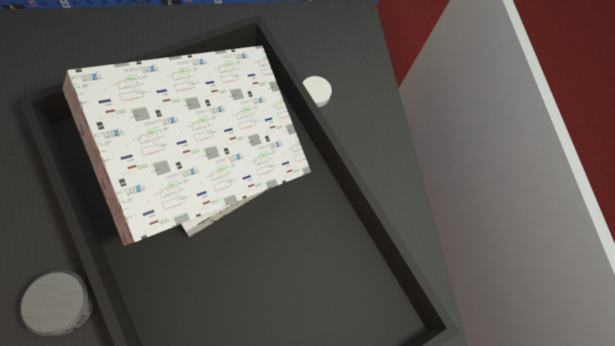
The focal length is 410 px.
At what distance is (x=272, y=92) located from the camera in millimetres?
604

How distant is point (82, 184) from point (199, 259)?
0.22 metres

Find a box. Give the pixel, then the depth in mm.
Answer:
(183, 135), 510 mm

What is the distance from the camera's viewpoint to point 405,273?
24.05 inches

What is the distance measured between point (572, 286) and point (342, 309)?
1.247 ft

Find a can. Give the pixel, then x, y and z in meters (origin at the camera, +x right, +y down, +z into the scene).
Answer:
(56,303), at (-0.337, 0.176, 0.553)

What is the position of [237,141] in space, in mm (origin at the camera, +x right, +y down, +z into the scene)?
(-94, -43, 553)

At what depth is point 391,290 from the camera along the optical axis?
64.6cm

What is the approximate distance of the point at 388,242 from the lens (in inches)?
24.34

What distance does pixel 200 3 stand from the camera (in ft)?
2.65

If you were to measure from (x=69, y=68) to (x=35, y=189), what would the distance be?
22.4 cm

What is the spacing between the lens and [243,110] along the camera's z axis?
1.863ft

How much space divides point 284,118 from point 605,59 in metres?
2.15

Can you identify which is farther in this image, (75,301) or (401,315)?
(401,315)

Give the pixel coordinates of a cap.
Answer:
[318,89]

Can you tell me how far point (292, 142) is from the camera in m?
0.60

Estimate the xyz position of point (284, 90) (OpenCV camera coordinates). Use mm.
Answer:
(-41, -149, 740)

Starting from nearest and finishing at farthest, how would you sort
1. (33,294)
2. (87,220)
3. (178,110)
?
(178,110)
(33,294)
(87,220)

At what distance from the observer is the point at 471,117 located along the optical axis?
904 millimetres

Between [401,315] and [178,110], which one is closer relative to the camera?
[178,110]
